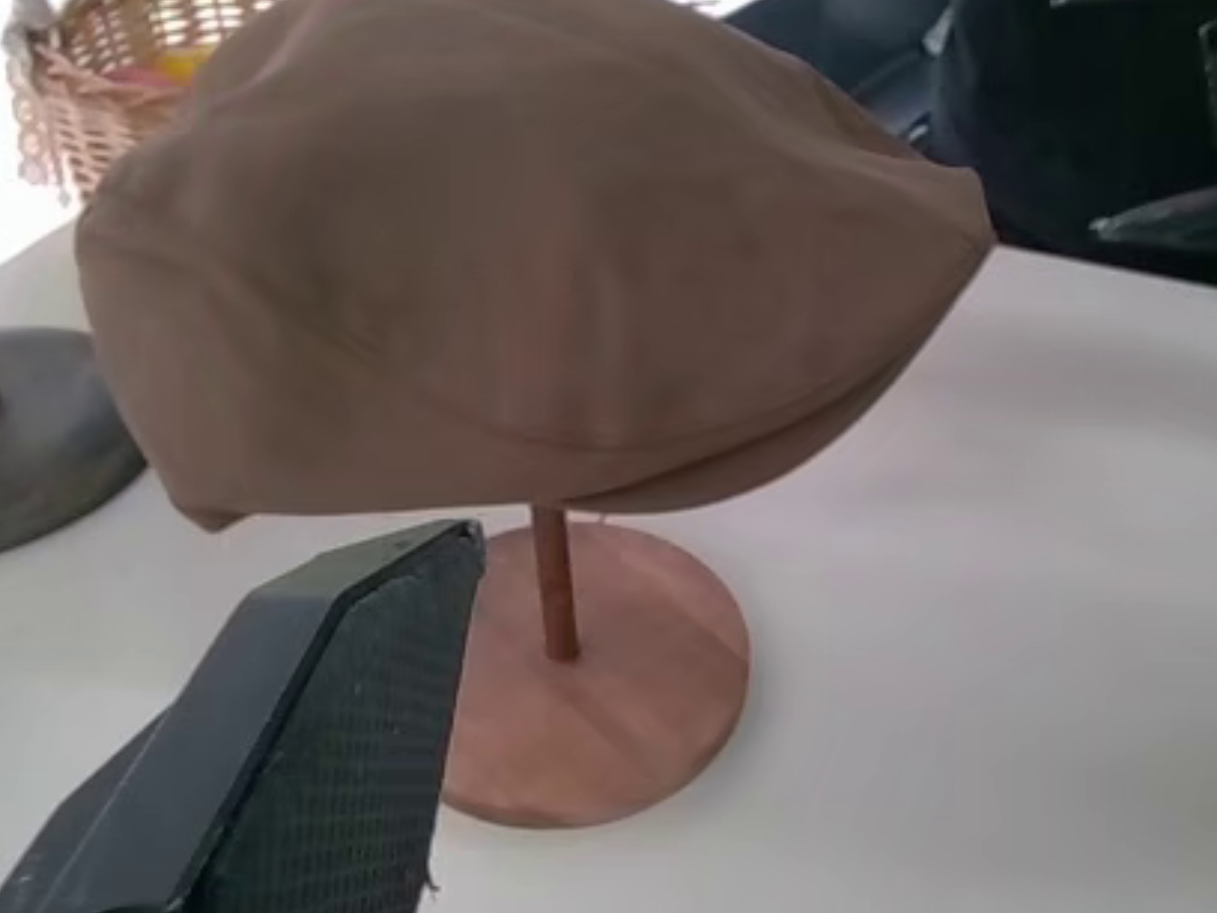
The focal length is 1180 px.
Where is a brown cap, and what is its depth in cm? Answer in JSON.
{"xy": [508, 231], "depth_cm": 26.6}
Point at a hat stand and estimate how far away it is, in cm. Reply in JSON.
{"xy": [607, 654], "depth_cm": 43.6}
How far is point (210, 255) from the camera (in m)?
0.261
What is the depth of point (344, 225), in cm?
26.4
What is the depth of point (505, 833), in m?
0.388
